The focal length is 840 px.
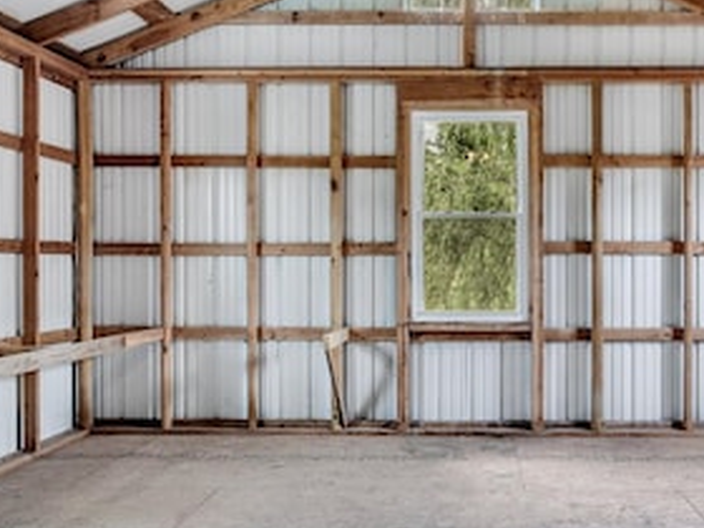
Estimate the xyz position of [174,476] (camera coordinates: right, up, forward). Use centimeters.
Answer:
(-118, -145, 594)

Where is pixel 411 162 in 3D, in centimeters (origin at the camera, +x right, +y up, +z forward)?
(52, 87, 718)

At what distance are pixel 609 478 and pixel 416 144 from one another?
3.25 m

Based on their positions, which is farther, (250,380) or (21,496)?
(250,380)

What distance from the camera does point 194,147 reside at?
297 inches

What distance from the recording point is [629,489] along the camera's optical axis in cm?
519

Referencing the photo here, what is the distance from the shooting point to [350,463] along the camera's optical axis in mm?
6157

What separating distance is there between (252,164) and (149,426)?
2.43 m

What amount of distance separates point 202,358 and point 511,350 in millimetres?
2694

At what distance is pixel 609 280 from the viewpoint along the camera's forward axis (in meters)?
7.00

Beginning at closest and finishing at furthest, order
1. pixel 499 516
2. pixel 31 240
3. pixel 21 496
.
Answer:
1. pixel 499 516
2. pixel 21 496
3. pixel 31 240

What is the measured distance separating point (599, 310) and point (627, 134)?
60.6 inches

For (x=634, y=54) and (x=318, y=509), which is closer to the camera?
(x=318, y=509)

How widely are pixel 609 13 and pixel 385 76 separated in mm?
2000

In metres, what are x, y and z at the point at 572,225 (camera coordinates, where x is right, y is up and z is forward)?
(1.91, 0.34, 7.05)

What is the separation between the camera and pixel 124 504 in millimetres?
5263

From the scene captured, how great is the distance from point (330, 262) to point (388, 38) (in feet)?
6.56

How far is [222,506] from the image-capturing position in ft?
16.8

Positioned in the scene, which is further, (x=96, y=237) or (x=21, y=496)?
(x=96, y=237)

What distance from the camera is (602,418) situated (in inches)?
275

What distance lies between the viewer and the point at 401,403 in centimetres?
721

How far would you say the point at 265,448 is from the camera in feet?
22.1

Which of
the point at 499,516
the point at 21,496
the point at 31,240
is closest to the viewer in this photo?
the point at 499,516
